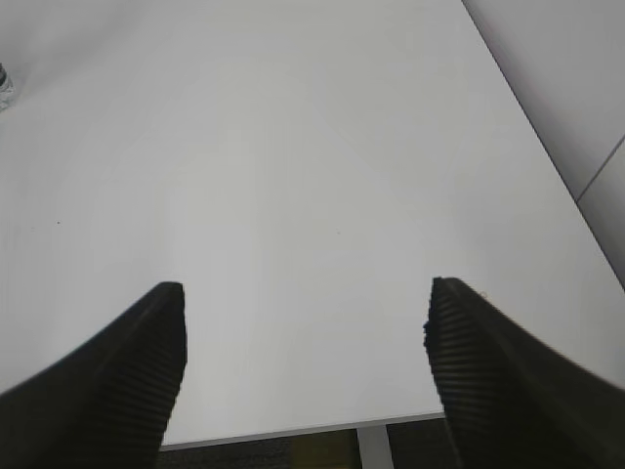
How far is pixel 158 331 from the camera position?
10.0 cm

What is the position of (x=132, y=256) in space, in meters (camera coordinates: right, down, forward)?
(-0.153, 0.034, 0.405)

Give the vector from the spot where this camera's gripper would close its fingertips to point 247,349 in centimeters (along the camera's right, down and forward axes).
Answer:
(-4.9, 7.4, 23.9)

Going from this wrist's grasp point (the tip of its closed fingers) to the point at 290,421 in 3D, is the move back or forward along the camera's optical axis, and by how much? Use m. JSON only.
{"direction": "forward", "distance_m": 0.210}

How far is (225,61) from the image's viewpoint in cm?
56.4

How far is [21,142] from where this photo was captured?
1.565 feet

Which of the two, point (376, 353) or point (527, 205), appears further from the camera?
point (527, 205)

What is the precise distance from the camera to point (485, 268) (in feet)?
1.319

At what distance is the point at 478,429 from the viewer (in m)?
0.094

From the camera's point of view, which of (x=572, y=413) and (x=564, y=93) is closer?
(x=572, y=413)

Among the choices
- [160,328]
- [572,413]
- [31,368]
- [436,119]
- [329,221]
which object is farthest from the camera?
[436,119]

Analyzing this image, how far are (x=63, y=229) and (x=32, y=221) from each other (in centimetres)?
3.0

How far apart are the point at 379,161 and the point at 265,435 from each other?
0.886 feet

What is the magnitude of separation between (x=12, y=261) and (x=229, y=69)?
300mm

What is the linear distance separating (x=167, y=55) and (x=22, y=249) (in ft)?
0.917

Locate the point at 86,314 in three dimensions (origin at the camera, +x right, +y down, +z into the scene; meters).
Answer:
(-0.177, 0.076, 0.373)

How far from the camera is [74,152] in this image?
0.472 metres

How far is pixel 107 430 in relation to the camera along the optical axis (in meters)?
0.077

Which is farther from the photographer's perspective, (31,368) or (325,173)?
(325,173)

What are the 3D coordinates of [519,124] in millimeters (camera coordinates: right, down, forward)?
(216, -97, 510)

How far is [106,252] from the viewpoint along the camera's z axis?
16.02 inches

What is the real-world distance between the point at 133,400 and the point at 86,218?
14.96 inches

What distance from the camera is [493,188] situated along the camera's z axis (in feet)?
1.494

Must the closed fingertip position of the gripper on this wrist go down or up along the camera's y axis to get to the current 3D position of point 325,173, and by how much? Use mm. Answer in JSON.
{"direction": "up", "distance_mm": 67}

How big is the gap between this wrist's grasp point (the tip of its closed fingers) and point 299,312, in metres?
0.262

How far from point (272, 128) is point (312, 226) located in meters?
0.131

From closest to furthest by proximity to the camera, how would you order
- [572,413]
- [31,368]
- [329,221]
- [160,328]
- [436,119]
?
1. [572,413]
2. [160,328]
3. [31,368]
4. [329,221]
5. [436,119]
